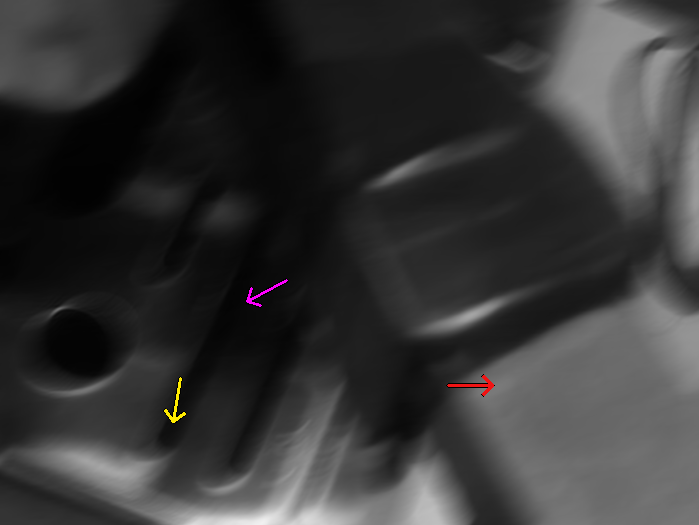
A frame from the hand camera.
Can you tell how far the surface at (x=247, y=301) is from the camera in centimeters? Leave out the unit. 25.3
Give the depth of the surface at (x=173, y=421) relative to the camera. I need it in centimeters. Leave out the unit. 23.9
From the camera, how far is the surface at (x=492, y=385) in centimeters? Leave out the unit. 8.6
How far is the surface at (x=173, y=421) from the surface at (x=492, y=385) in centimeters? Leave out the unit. 16.2
